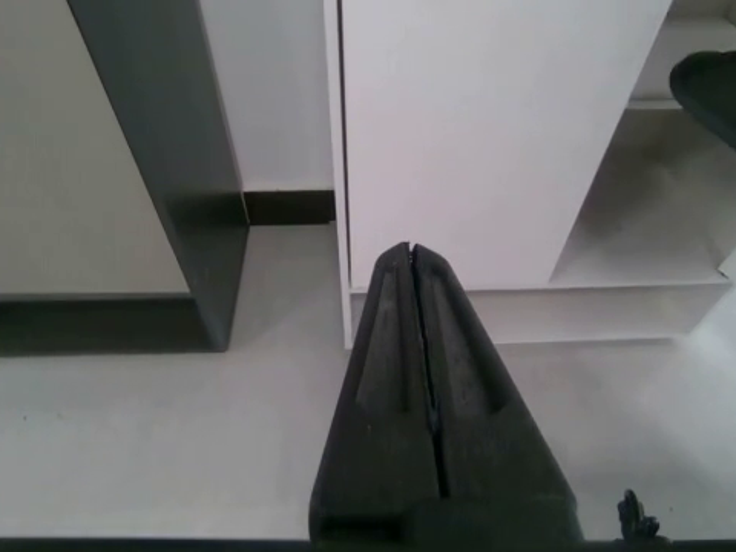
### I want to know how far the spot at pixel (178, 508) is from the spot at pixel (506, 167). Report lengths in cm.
roughly 46.2 cm

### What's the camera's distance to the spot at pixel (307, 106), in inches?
roughly 25.2 in

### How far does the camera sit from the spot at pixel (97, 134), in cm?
roughly 38.6 cm

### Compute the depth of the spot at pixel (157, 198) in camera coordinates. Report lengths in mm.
roughly 439 mm

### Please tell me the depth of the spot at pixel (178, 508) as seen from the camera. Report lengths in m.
roughly 0.512 m

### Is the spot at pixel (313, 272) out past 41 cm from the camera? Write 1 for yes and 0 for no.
1

